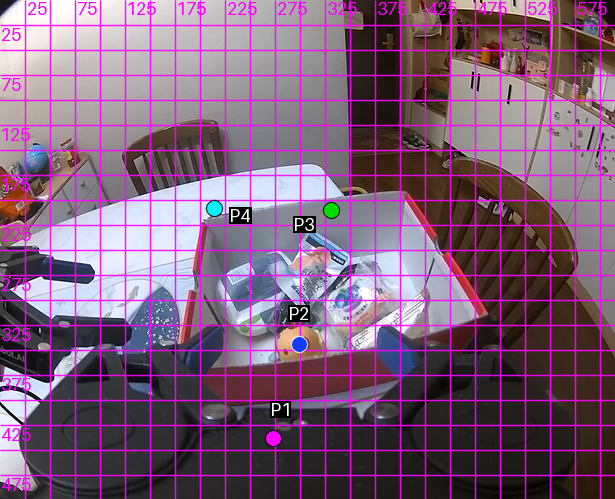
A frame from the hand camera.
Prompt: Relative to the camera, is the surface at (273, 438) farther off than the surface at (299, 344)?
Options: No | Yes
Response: No

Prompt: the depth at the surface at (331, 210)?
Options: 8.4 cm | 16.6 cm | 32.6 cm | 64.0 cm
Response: 32.6 cm

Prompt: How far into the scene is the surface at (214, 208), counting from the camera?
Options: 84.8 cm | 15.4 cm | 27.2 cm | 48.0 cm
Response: 48.0 cm

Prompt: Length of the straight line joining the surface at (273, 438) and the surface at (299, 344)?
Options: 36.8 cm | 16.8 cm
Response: 16.8 cm

